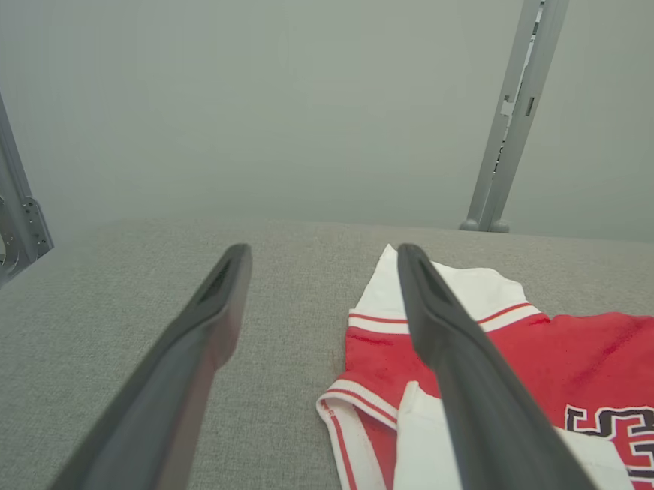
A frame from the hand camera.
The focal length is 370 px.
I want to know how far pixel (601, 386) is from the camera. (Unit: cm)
26.2
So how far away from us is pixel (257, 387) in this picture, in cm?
24.9
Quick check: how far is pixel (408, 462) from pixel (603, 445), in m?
0.127
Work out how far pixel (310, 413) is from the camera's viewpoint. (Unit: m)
0.237
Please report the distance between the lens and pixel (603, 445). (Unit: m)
0.226
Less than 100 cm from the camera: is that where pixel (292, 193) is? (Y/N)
Y
